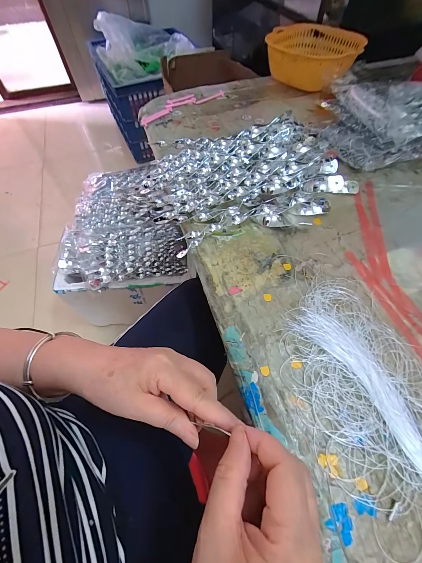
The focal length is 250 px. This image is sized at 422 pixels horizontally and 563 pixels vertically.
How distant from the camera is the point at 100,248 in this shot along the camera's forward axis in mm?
764

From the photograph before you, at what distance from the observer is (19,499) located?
0.139 meters

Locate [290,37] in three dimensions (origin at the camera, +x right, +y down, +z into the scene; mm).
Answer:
(235, -726, 751)

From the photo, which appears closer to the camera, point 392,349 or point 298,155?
point 392,349

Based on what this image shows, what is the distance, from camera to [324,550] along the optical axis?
21.7 cm

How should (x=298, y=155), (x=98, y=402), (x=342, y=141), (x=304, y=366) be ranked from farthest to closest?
(x=342, y=141) > (x=298, y=155) > (x=304, y=366) > (x=98, y=402)

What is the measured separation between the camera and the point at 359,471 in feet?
0.805

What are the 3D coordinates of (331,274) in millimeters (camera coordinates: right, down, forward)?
(176, -10, 370)

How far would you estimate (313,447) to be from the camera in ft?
0.841

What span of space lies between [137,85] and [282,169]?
1345 millimetres

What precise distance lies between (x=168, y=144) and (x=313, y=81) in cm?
55.2

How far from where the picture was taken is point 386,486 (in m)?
0.238

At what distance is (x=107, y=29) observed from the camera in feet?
4.275

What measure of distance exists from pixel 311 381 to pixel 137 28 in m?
2.177

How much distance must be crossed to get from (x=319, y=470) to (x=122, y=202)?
0.853 metres

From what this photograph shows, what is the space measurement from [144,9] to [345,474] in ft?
7.188

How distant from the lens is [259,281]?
36.6cm

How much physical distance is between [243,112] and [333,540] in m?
0.794

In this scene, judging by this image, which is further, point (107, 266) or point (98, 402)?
point (107, 266)

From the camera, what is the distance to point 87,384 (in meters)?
0.203

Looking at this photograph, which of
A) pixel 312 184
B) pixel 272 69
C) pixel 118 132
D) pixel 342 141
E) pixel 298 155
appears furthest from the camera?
pixel 118 132

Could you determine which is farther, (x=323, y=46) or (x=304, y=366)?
(x=323, y=46)

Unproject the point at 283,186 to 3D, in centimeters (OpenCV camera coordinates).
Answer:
(11.9, -15.6, 41.5)
